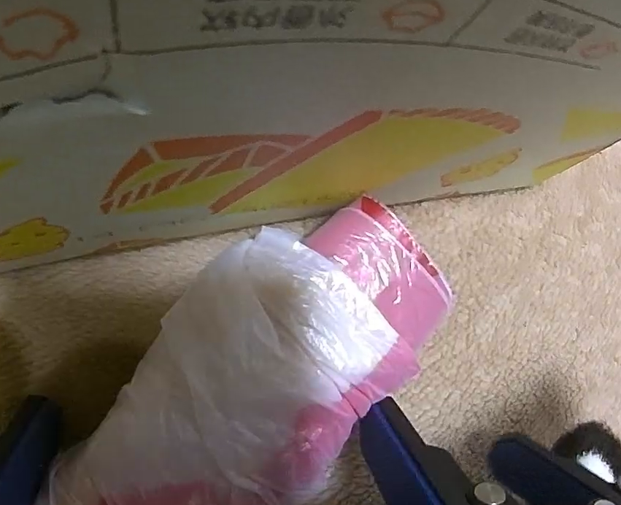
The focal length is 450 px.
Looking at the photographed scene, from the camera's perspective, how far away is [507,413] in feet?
0.441

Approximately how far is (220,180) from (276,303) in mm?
30

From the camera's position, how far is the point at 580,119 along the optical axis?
0.277ft

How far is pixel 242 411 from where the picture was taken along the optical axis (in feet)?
0.279

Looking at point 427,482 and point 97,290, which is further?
point 97,290

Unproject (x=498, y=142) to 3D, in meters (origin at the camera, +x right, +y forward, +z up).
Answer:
(0.043, 0.094, 0.025)

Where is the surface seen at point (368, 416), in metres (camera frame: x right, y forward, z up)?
(0.015, 0.102, -0.038)

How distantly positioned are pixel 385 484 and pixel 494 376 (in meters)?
0.064

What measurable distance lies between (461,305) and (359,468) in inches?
2.33

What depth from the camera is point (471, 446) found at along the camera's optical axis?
0.417ft

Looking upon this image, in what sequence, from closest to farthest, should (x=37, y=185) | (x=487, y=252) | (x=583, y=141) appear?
(x=37, y=185)
(x=583, y=141)
(x=487, y=252)

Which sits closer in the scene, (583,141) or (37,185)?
(37,185)

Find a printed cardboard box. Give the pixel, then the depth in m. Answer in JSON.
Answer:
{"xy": [217, 60], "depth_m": 0.040}

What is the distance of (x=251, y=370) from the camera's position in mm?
88

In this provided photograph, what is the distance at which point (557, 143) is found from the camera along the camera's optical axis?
10.2cm

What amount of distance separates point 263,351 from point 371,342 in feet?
0.083

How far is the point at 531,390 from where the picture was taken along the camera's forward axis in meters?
0.140

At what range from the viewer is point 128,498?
7.5 centimetres
